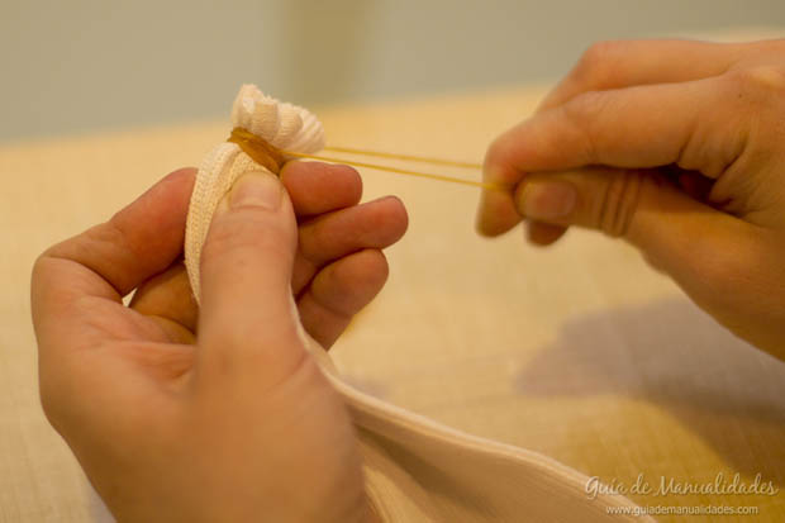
In terms of distance from the camera, does the orange thread exceed the point at column 239, row 328? Answer: yes
Of the point at column 741, row 359 and the point at column 261, row 166, which one is farther from the camera? Answer: The point at column 741, row 359 is deeper.
Taking depth into account, what's the distance between the orange thread seen at column 281, row 155 and the point at column 261, row 166 in centimeters? Answer: It's about 1.0cm.
